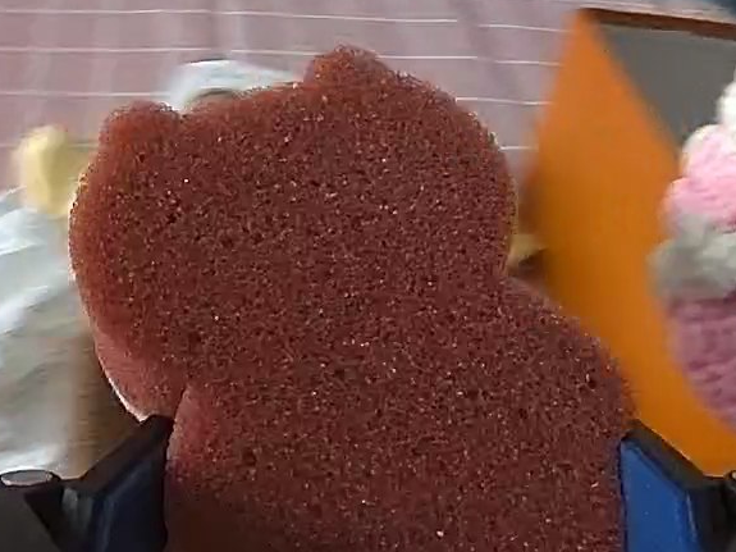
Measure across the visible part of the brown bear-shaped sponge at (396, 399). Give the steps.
Real size ≈ 6.3 cm
Edges: (168, 478), (587, 335)
Size in the image = √((587 − 168)² + (478 − 335)²) = 443 px
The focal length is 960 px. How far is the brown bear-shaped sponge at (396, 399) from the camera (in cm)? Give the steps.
Distance from the camera = focal length × real size / size in the image = 960 × 6.3 / 443 = 13.7 cm
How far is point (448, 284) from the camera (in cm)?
13.9
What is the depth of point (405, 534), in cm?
12.2
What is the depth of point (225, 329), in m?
0.132
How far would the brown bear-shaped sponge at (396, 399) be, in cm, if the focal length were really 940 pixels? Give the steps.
Distance from the camera = focal length × real size / size in the image = 940 × 6.3 / 443 = 13.4 cm
